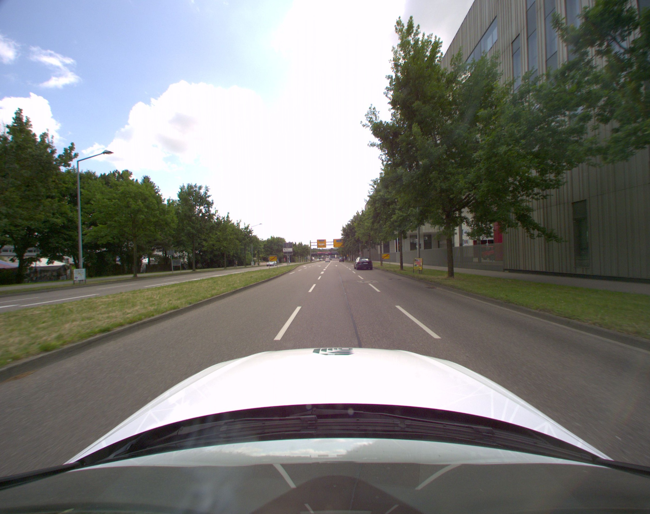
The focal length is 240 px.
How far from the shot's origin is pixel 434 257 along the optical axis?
3180cm

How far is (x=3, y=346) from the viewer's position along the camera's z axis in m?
3.65

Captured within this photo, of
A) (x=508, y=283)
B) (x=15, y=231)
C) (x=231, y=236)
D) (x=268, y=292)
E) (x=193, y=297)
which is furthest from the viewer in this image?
(x=231, y=236)

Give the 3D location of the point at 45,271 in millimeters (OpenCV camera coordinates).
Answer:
(-31900, 1769, 27289)

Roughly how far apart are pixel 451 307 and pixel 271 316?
5005mm

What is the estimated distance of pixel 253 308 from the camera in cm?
718

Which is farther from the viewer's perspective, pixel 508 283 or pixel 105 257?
pixel 105 257

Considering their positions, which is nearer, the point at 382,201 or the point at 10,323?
the point at 10,323

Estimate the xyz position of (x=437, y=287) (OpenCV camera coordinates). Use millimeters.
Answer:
(5049, 1460, 11358)

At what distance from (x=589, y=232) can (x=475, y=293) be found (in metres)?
9.41

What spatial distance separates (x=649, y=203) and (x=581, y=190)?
3002 millimetres

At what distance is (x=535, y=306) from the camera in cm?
628

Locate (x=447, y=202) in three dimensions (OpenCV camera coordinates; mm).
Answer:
(6162, -2738, 12757)

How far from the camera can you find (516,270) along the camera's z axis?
17.7 metres

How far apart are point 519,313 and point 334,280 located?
9.73 metres

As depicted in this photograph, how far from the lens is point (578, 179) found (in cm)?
1290

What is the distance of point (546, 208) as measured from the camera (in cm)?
1496

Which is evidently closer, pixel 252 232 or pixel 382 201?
pixel 382 201

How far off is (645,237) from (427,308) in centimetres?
1128

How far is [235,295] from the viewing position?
9668mm

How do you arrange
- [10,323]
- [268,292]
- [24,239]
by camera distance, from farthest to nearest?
1. [24,239]
2. [268,292]
3. [10,323]

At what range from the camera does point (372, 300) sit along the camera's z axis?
321 inches

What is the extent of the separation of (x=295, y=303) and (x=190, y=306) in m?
3.04
